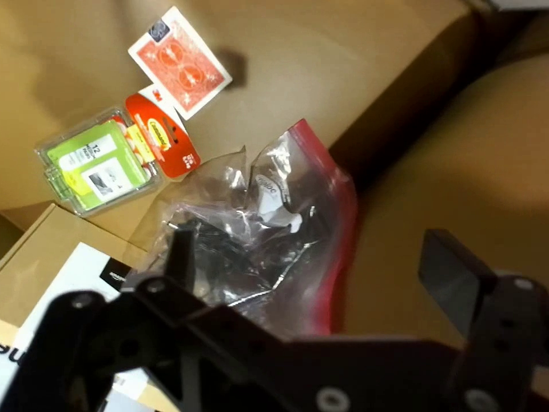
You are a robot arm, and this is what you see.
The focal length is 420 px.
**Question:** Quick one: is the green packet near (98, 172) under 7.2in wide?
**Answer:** Yes.

